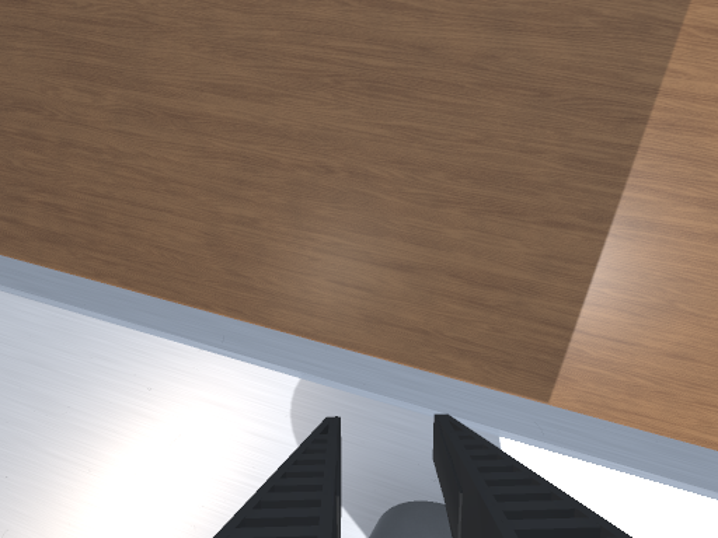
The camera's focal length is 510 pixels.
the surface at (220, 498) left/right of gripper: left
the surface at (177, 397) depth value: 26.0 cm
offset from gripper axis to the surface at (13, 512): left: 24.7 cm, down: 17.6 cm
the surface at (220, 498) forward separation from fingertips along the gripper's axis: 12.5 cm
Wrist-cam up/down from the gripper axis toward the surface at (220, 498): down
